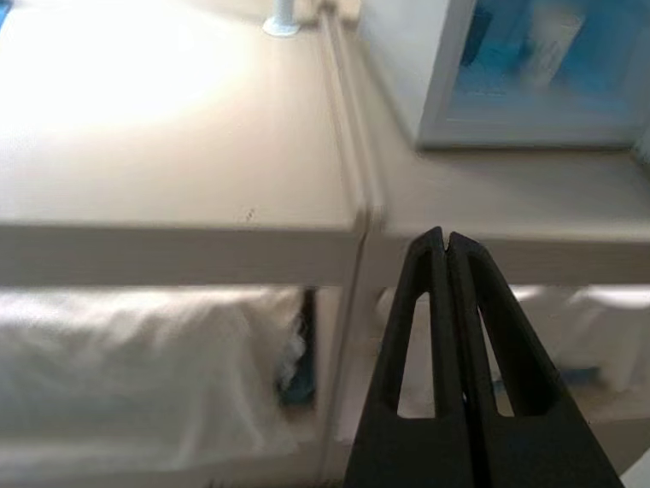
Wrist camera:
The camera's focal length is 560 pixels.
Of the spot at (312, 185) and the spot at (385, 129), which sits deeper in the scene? spot at (385, 129)
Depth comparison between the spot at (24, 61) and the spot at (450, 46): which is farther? spot at (24, 61)
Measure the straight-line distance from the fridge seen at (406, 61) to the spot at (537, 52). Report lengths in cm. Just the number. 18.5
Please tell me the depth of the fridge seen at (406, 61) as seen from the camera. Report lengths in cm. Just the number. 71.2
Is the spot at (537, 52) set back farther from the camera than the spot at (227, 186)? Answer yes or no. yes
